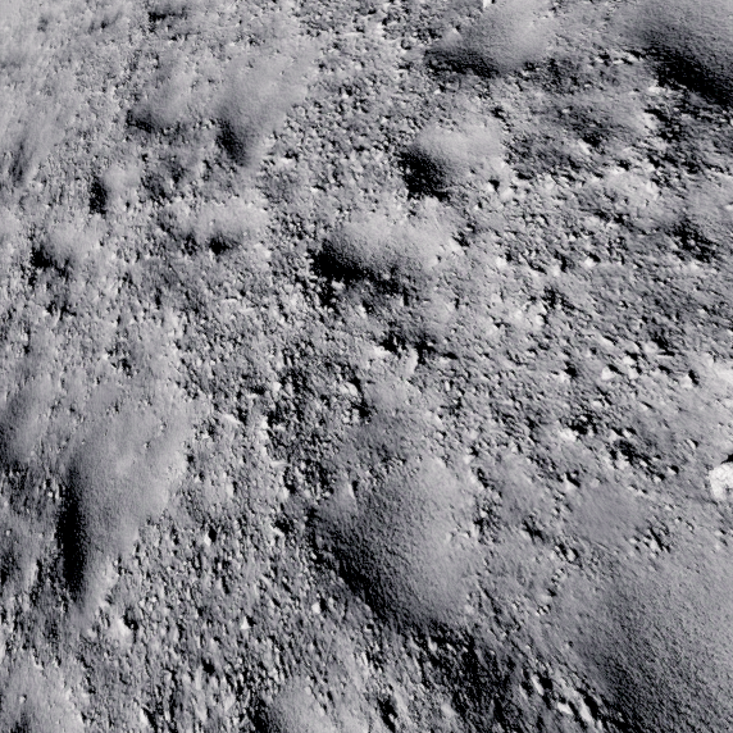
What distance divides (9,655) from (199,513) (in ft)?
6.28

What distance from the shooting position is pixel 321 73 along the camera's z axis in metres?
4.19

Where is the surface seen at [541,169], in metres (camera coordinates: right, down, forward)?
(1.28, -1.45, 2.96)

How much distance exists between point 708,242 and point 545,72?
1884mm

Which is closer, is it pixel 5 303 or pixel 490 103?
pixel 490 103

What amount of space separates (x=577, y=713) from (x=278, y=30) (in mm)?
6559

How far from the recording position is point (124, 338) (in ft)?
13.2

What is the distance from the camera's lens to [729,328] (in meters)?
2.27

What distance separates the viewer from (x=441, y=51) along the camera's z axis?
3.67 meters

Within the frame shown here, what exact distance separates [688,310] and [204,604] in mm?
3553

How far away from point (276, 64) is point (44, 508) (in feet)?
16.7

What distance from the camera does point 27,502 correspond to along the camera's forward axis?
12.2 ft

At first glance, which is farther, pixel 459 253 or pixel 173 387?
pixel 173 387

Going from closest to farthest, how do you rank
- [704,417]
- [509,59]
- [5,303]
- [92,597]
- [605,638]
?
1. [605,638]
2. [704,417]
3. [92,597]
4. [509,59]
5. [5,303]

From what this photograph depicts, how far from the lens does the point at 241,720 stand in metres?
2.49

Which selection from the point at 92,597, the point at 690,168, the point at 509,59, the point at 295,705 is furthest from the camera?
the point at 509,59

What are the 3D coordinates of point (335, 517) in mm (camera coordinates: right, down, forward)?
(-204, 977, 2710)

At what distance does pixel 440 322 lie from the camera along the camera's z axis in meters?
2.89

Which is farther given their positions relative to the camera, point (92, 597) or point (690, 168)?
point (92, 597)

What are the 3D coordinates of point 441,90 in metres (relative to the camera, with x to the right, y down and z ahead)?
(0.66, -2.44, 3.53)

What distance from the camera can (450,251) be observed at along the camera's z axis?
303cm

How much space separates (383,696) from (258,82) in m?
5.65

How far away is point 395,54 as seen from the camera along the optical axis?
3.88m
